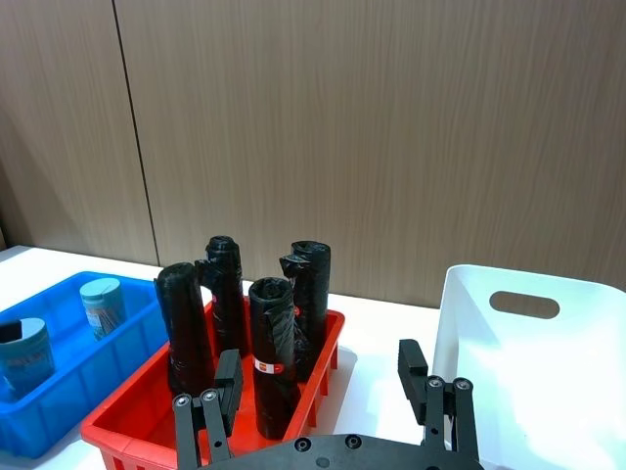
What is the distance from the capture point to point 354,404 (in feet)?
1.43

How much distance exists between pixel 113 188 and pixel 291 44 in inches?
17.24

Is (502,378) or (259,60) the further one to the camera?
(259,60)

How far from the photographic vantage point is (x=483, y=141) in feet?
1.69

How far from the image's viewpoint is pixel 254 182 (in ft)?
2.10

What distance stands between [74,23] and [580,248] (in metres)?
0.85

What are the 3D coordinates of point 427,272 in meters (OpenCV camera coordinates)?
(0.183, 0.058, 0.603)

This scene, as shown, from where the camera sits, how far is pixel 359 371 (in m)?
0.48

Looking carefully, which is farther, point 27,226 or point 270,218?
point 27,226

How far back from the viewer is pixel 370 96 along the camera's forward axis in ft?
1.76

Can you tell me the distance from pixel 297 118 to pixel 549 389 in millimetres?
484

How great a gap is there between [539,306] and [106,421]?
56.9cm

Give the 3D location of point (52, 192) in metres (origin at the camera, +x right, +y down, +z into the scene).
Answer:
(-0.531, -0.089, 0.783)

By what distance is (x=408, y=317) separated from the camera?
59.6 cm

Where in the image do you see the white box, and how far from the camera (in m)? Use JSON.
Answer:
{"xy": [533, 391], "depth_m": 0.448}

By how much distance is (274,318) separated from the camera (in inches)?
13.02

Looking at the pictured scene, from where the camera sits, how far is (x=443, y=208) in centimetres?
56.1

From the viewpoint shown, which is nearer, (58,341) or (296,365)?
(296,365)
